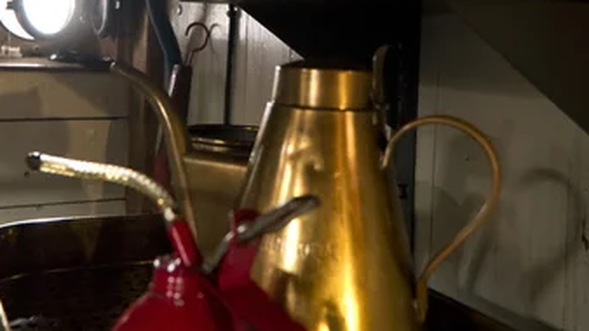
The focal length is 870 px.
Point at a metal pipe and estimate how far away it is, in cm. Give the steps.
Pixel: (168, 131)
Endpoints: (122, 61), (194, 230)
Apparent size = sqrt((194 - 122)^2 + (230 - 61)^2) = 184 px
True size ≈ 16.8 cm
Depth = focal length * true size / apparent size = 870 * 16.8 / 184 = 79.4 cm
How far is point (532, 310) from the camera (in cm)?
88.6
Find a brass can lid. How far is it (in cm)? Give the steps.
Pixel: (323, 87)
Endpoints: (274, 82), (370, 91)
Apparent size = sqrt((370 - 274)^2 + (91 - 82)^2) = 96 px
True size ≈ 7.9 cm
Depth = focal length * true size / apparent size = 870 * 7.9 / 96 = 71.6 cm
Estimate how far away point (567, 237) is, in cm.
84.7
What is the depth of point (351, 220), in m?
0.692
